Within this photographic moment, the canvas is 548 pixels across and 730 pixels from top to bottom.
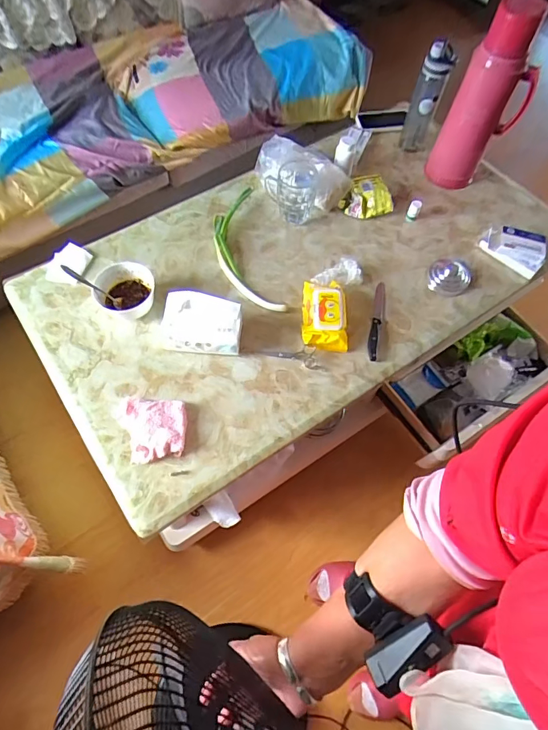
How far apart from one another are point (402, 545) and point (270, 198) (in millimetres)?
967

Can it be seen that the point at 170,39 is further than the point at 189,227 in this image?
Yes

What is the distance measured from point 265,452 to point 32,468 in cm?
82.5

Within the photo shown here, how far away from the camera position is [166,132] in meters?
1.397

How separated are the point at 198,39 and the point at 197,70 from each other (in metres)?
0.146

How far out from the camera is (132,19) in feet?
5.115

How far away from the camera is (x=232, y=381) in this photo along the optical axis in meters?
0.892

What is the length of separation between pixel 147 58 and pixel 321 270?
1.149 metres

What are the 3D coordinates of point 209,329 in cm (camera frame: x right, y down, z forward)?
(-12.9, -6.8, 85.3)

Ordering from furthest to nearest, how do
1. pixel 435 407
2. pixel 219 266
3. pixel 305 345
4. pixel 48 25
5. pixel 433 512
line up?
pixel 48 25 > pixel 435 407 > pixel 219 266 > pixel 305 345 > pixel 433 512

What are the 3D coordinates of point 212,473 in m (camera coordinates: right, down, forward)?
(-0.115, 0.206, 0.788)

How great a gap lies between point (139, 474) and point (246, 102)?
119.6 centimetres

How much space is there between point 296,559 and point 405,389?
1.845ft

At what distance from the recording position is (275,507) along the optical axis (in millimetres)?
1197

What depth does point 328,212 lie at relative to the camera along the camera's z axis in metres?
1.129

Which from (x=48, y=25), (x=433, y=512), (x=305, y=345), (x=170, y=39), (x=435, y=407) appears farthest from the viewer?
(x=170, y=39)

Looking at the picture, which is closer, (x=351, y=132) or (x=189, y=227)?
(x=189, y=227)

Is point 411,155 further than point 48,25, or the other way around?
point 48,25

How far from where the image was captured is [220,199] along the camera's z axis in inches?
44.63

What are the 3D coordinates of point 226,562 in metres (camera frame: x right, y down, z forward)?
(-0.130, 0.544, 1.140)

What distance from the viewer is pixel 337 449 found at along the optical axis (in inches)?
47.72

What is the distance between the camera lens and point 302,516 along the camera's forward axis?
1.198m

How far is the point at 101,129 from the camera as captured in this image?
134.4 cm
